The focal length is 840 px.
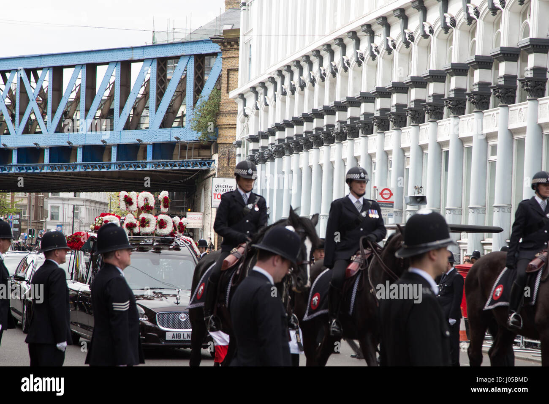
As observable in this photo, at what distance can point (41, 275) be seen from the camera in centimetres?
837

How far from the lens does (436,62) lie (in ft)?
109

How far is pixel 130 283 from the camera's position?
15148 mm

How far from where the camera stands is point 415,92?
34.4 meters

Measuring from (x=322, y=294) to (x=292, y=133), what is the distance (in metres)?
40.3

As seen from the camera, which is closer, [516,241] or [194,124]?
[516,241]

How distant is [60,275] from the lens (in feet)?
27.3

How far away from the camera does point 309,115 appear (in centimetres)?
4659

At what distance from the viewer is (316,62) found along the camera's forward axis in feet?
154

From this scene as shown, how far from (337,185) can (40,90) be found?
38.1m

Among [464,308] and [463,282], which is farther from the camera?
[464,308]

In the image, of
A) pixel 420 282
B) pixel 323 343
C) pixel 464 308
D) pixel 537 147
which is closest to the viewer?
pixel 420 282

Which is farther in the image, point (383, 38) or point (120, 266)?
point (383, 38)

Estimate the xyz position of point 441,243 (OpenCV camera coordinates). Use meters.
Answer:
(0.90, 0.22, 4.55)

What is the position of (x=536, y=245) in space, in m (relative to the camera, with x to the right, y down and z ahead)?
(3.38, 0.57, 10.88)

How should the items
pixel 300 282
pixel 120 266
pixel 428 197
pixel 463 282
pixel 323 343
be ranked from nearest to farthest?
pixel 120 266 < pixel 300 282 < pixel 323 343 < pixel 463 282 < pixel 428 197

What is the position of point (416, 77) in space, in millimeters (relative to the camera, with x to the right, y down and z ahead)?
(5761, -5039, 34219)

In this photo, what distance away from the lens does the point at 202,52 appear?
6325 centimetres

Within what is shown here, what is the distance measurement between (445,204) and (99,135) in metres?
40.1

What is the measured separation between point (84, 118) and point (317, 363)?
198 ft

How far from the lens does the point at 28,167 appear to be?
69.8 m

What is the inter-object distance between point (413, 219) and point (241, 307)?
1.19 m

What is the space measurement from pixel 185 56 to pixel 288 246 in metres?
60.7
